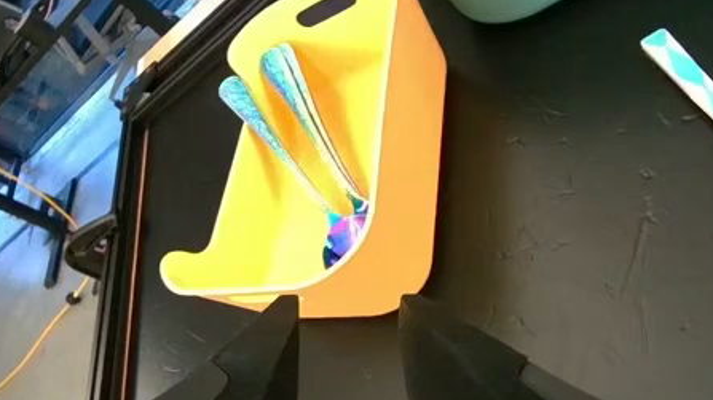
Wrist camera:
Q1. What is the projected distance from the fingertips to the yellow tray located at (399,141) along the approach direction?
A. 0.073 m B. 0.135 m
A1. B

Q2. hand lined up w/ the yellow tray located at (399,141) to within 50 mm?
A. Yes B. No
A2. A

